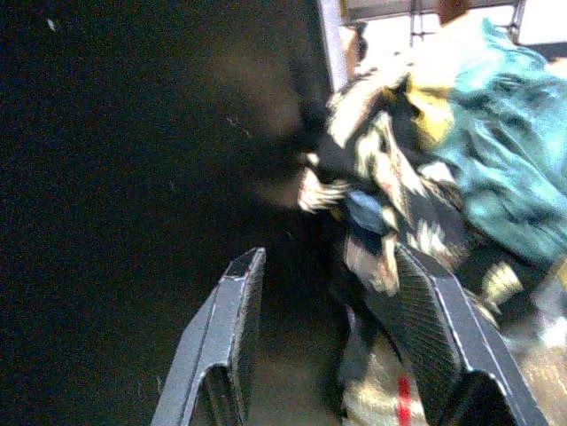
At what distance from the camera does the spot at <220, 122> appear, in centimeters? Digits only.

25.0

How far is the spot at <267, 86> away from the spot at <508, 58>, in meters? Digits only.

0.224

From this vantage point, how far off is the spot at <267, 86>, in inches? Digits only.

12.5

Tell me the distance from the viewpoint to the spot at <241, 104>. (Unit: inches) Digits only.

10.9

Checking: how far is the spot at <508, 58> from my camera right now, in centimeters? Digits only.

33.5

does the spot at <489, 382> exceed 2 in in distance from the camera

Yes

